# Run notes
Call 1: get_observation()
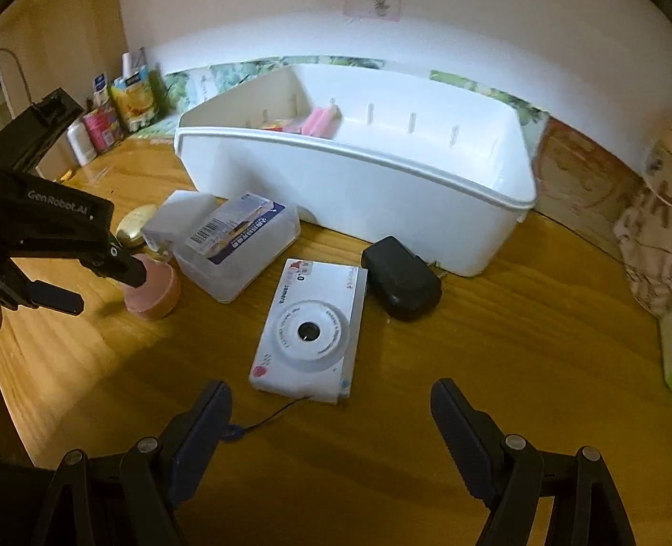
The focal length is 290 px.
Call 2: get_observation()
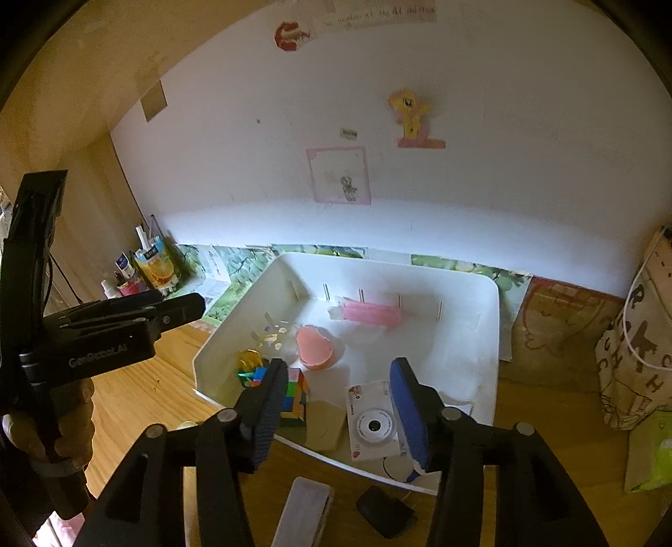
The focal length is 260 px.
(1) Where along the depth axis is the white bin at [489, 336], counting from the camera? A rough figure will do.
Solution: 243 mm.
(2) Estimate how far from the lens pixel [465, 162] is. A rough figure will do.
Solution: 204 mm.
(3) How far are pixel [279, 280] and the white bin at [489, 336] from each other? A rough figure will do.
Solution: 301 mm.
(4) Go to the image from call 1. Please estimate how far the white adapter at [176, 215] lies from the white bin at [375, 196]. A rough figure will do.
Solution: 164 mm.
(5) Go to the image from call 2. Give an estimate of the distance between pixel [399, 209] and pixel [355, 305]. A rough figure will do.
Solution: 154 mm.
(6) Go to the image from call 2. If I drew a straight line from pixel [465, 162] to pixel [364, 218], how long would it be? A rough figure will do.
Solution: 137 mm.
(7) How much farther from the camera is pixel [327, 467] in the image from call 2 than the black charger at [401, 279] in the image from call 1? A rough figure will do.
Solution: 51 mm.
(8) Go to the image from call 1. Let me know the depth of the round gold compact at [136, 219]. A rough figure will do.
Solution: 242 mm.
